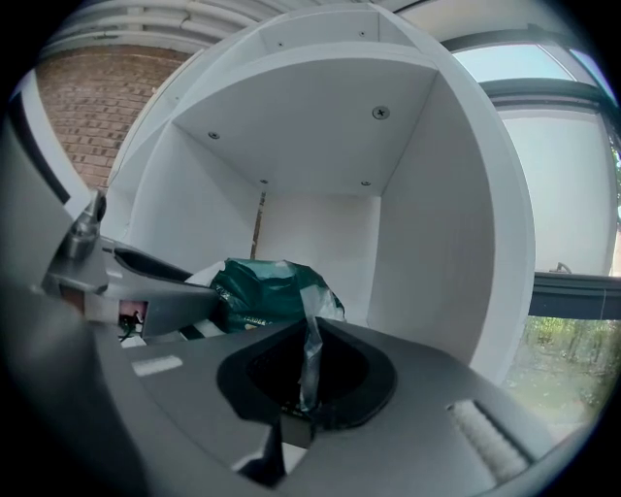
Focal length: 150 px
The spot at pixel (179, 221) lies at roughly 143mm from the camera.
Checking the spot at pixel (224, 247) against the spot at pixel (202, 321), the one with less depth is the spot at pixel (202, 321).
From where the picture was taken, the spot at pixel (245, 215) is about 274mm away.
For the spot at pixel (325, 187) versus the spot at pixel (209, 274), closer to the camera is the spot at pixel (209, 274).
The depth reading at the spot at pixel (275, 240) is 299mm.
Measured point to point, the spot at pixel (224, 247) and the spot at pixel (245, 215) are 79mm apart.
